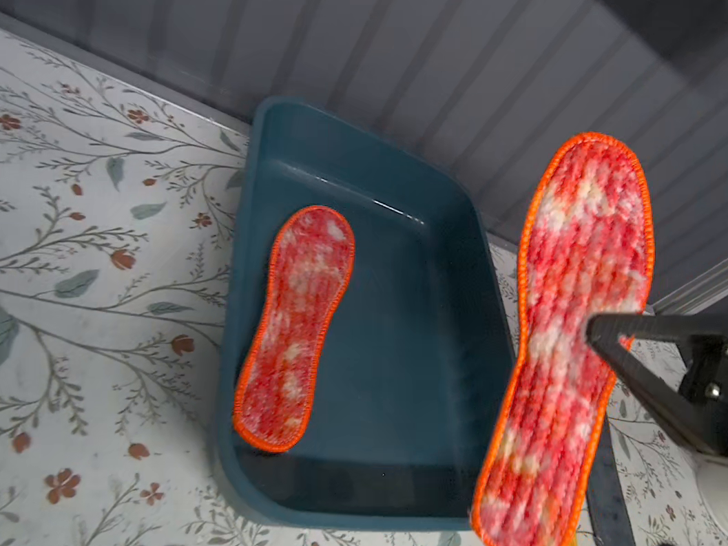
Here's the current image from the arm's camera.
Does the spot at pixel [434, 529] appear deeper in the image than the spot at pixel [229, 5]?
nope
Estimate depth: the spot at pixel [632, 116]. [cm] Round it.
about 52cm
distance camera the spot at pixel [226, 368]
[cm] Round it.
about 27cm
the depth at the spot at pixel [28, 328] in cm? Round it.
about 30cm
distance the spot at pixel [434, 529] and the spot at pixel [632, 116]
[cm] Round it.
about 49cm
